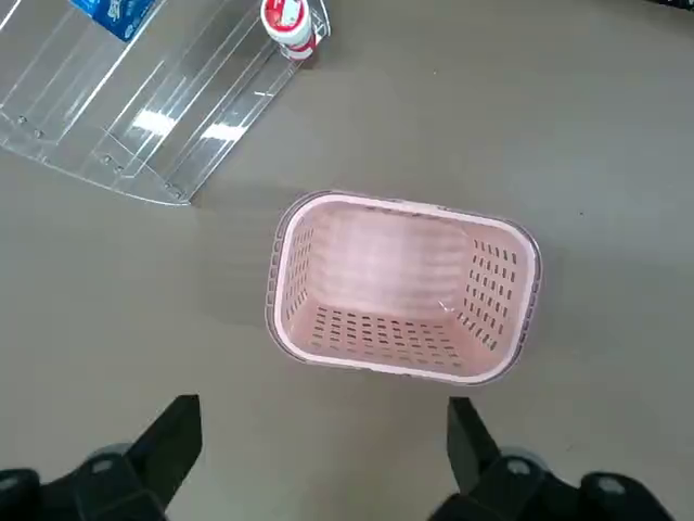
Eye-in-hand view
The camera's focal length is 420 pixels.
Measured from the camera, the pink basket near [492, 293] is 54.8 cm away.
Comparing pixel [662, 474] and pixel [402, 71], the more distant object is pixel [662, 474].
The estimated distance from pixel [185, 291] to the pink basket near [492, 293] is 44.9 cm.
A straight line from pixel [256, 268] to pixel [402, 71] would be 35.6 cm long.
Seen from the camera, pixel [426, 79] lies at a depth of 59.3 cm.
